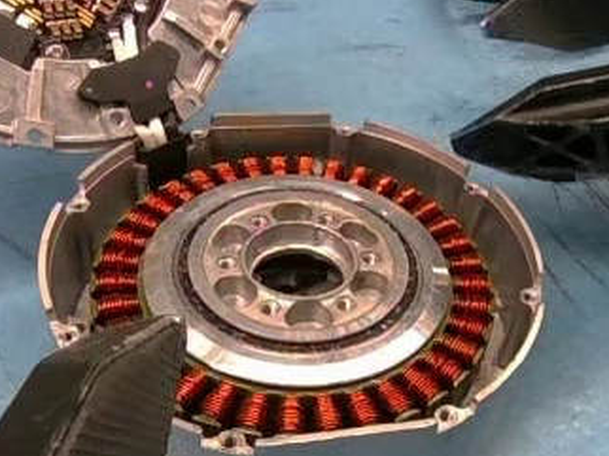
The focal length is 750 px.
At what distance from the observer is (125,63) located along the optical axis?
0.548ft

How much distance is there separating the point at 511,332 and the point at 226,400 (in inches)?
2.25

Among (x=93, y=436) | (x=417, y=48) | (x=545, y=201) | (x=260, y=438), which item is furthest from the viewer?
(x=417, y=48)

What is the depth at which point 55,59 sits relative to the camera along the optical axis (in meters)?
0.164

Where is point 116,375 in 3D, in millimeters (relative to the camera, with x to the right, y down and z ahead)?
(-20, 16, 81)

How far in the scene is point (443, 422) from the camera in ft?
0.391

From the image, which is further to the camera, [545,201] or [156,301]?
[545,201]

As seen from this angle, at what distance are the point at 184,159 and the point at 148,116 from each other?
1.2cm

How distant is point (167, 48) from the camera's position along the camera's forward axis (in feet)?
0.565

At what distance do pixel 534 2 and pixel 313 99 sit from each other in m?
0.077

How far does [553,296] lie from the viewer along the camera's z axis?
0.190m

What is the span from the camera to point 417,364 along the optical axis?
13.4 cm

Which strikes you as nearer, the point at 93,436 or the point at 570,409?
the point at 93,436

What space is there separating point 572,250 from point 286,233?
9.2 centimetres

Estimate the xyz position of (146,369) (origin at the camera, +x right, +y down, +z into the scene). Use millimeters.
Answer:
(-19, 17, 91)

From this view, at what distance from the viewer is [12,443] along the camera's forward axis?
0.227 feet

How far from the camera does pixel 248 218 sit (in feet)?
0.513

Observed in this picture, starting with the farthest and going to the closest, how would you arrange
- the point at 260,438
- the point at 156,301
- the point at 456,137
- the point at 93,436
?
the point at 456,137, the point at 156,301, the point at 260,438, the point at 93,436

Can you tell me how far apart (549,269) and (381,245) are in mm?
68

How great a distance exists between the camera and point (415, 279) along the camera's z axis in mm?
147

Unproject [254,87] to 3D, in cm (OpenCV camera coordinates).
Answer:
(-1.7, -4.7, 25.7)
